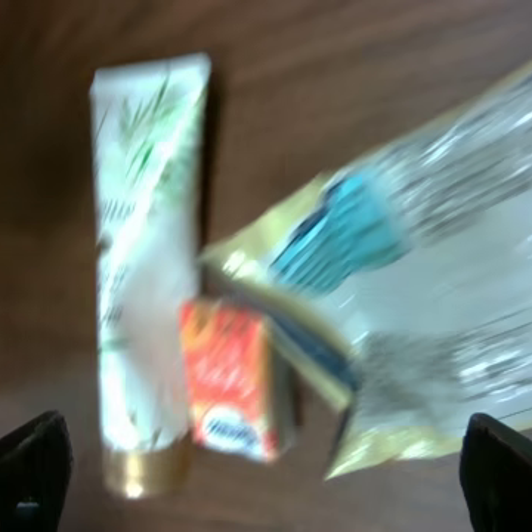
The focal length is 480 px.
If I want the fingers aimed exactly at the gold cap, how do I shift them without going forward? left: 6 cm, down: 12 cm
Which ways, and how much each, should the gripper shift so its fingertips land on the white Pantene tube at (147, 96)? left: 5 cm, up: 5 cm, forward: 16 cm
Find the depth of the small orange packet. about 22 cm
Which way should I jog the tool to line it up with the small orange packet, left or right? left
